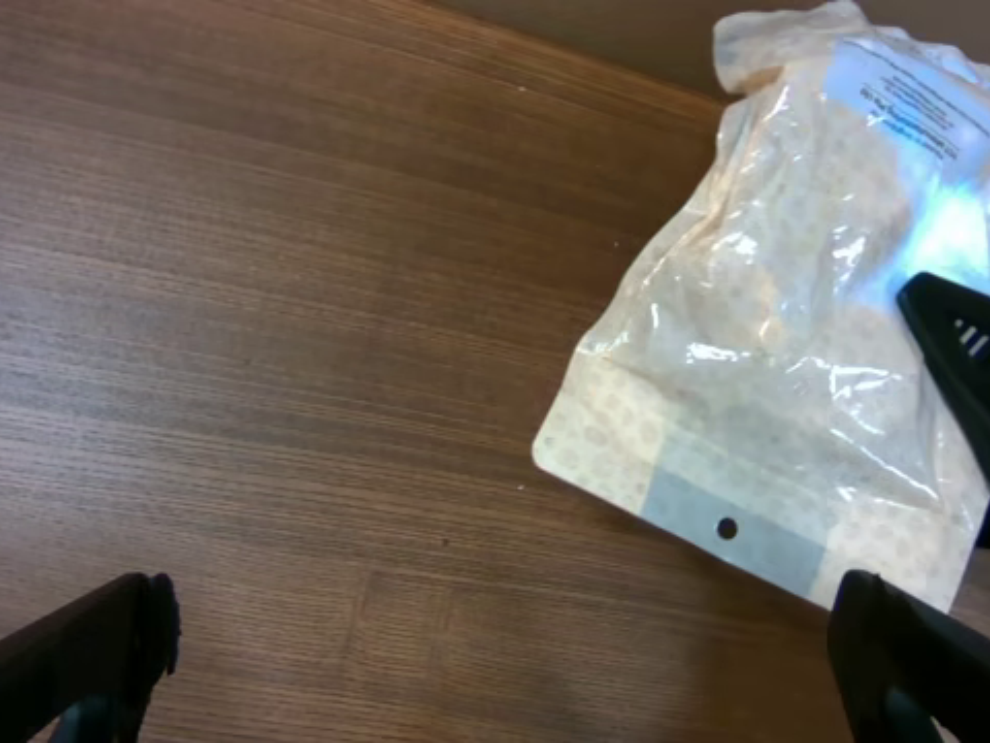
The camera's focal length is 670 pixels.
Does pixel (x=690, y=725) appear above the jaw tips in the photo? no
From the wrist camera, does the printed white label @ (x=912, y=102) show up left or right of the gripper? right
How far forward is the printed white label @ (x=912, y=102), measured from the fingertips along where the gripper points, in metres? 0.177
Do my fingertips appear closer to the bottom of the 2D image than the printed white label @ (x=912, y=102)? yes
